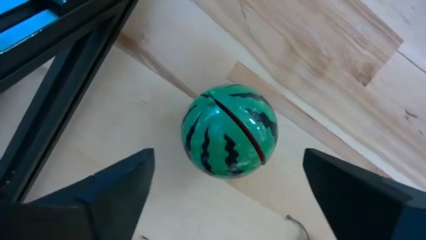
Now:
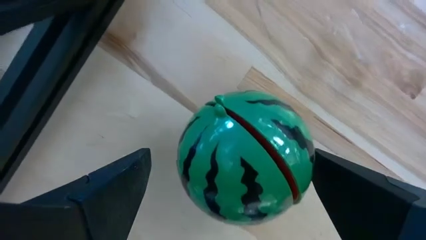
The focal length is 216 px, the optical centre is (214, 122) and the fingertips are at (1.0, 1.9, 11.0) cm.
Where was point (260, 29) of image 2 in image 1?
[244, 30]
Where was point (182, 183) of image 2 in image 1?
[185, 150]
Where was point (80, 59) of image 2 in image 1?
[100, 58]
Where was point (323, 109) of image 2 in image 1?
[293, 94]
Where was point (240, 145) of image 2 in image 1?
[224, 125]
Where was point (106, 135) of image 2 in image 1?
[123, 114]
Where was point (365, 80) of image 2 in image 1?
[328, 71]
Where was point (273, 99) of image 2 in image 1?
[249, 92]
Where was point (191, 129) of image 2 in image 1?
[191, 113]
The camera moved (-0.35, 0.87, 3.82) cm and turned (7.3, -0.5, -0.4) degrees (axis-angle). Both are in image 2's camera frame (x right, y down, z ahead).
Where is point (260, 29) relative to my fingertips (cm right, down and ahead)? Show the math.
Match in image 1: (244, 30)
Lens distortion: small
With the camera's turn undone = (244, 30) rotated by (-7.3, 0.5, 0.4) degrees = (245, 61)
Disparity in y = 61 - 29 = 32 px
Pixels from centre = 61 - 122 = -61 px
Depth = (focal length × move down - pixels from centre × move ahead) / disparity = (216 × 0.87 - (-61) × 3.82) / 32 = (187.92 - (-233.02)) / 32 = 420.94 / 32 = 13.2 cm
Right of the camera = (x - centre x) × depth / focal length = (260 - 214) × 13.2 / 216 = 2.8 cm
Down from the camera = (y - centre y) × depth / focal length = (29 - 122) × 13.2 / 216 = -5.7 cm
From the fingertips = (right, down, depth) - fingertips = (2.8, -5.7, 13.2) - (1.0, 1.9, 11.0) = (1.8, -7.6, 2.2) cm
Would closing now pinch that exact spot? no
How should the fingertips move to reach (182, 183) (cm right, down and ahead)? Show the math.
Match in image 1: (185, 150)
Lens distortion: small
With the camera's turn undone = (185, 150) rotated by (-7.3, 0.5, 0.4) degrees = (186, 178)
Disparity in y = 178 - 183 = -5 px, too small to triangulate
Depth ≈ 9.3 cm
Right of the camera = (x - centre x) × depth / focal length = (182 - 214) × 9.3 / 216 = -1.4 cm
Down from the camera = (y - centre y) × depth / focal length = (183 - 122) × 9.3 / 216 = 2.6 cm
From the fingertips = (right, down, depth) - fingertips = (-1.4, 2.6, 9.3) - (1.0, 1.9, 11.0) = (-2.4, 0.7, -1.7) cm
Would closing now pinch that exact spot? maybe
